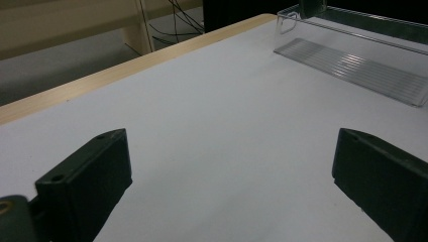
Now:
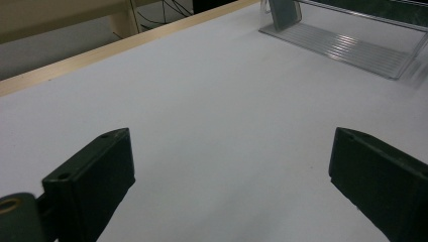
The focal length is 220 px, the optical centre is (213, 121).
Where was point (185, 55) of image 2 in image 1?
[201, 77]
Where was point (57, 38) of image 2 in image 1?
[71, 49]
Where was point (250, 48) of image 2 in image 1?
[266, 70]
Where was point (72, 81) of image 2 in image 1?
[89, 102]
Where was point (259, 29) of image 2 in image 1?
[275, 50]
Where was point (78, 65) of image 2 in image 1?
[95, 83]
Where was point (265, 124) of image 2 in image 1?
[285, 154]
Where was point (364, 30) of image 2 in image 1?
[384, 54]
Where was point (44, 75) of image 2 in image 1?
[63, 94]
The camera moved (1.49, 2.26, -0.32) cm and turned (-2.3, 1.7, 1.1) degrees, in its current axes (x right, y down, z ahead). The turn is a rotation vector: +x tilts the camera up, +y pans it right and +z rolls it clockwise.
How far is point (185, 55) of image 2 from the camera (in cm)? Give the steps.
Same point in image 1: (201, 77)
Lens distortion: small
Corrected for the turn = (201, 77) rotated by (2.3, -1.7, -1.1) degrees = (193, 68)
Shift in y = 68 - 55 = 13 px
Pixels from centre = 68 - 121 = -53 px
Depth = (focal length × move down - pixels from centre × move ahead) / shift = (220 × 2.26 - (-53) × (-0.32)) / 13 = (497.2 - 16.96) / 13 = 480.24 / 13 = 36.9 cm
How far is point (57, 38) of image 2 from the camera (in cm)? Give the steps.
Same point in image 1: (71, 49)
Lens distortion: small
Corrected for the turn = (71, 49) rotated by (2.3, -1.7, -1.1) degrees = (58, 40)
Shift in y = 40 - 38 = 2 px, too small to triangulate
Depth by eye ≈ 195.9 cm
